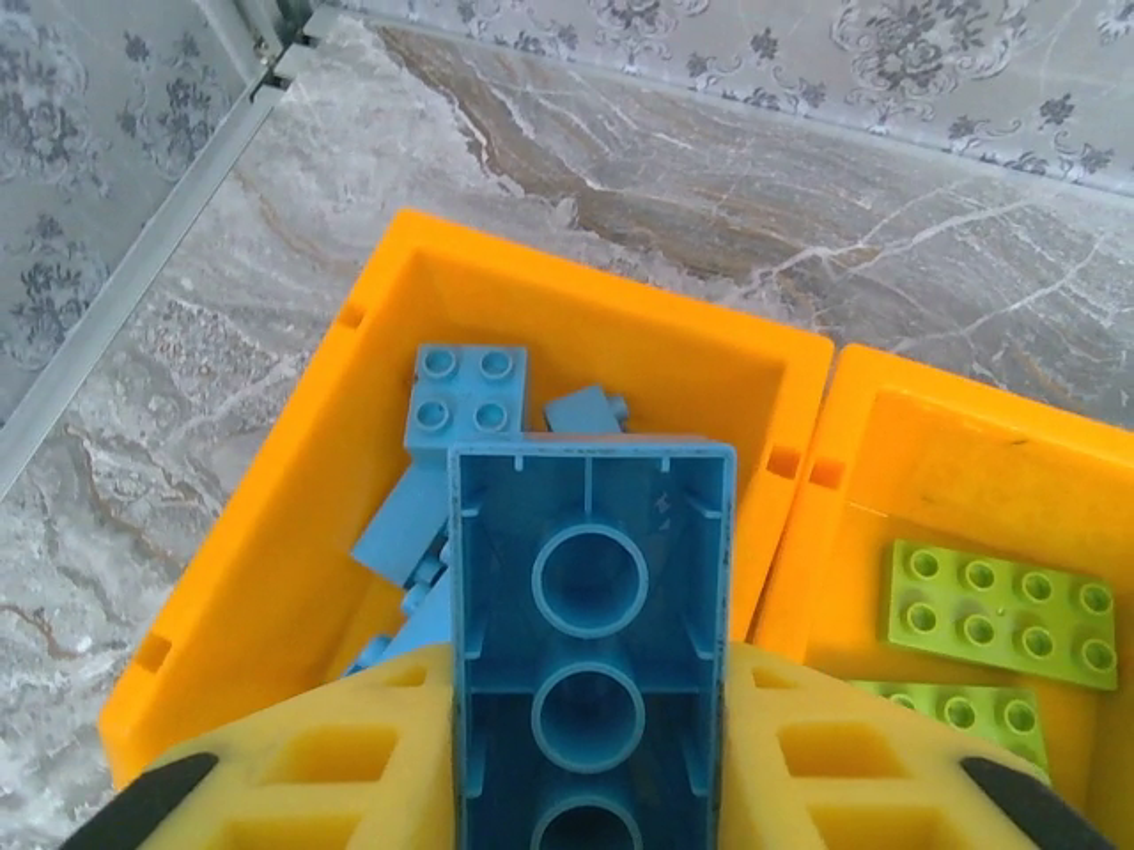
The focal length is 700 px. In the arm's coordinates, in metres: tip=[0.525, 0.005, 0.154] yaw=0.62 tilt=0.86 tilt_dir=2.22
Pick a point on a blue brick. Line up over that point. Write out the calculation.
Blue brick: at (589, 567)
Spot straight below the gripper: (585, 687)
Offset right in the image ≈ 0.002 m
Offset up in the image ≈ 0.012 m
Image right, in the arm's axes = (cos(yaw), sin(yaw)) = (cos(0.62), sin(0.62)) = (0.814, 0.581)
Image up, in the arm's axes = (-sin(yaw), cos(yaw)) = (-0.581, 0.814)
Move = offset right × image right + offset up × image up = 0.002 × (0.814, 0.581) + 0.012 × (-0.581, 0.814) = (-0.005, 0.011) m
Target = tip + move = (0.525, 0.005) + (-0.005, 0.011) = (0.520, 0.016) m
Distance to move = √((-0.005)² + 0.011²) = 0.012 m
Already lined up (within 0.02 m)? 0.012 < 0.02, so yes
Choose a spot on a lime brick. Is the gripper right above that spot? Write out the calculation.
Lime brick: at (966, 606)
Spot straight below the gripper: (585, 687)
Offset right in the image ≈ 0.110 m
Offset up in the image ≈ 0.028 m
Image right, in the arm's axes = (cos(yaw), sin(yaw)) = (cos(0.62), sin(0.62)) = (0.814, 0.581)
Image up, in the arm's axes = (-sin(yaw), cos(yaw)) = (-0.581, 0.814)
Move = offset right × image right + offset up × image up = 0.110 × (0.814, 0.581) + 0.028 × (-0.581, 0.814) = (0.073, 0.087) m
Target = tip + move = (0.525, 0.005) + (0.073, 0.087) = (0.598, 0.092) m
Distance to move = √(0.073² + 0.087²) = 0.114 m
Lined up (within 0.02 m)? 0.114 ≥ 0.02, so no
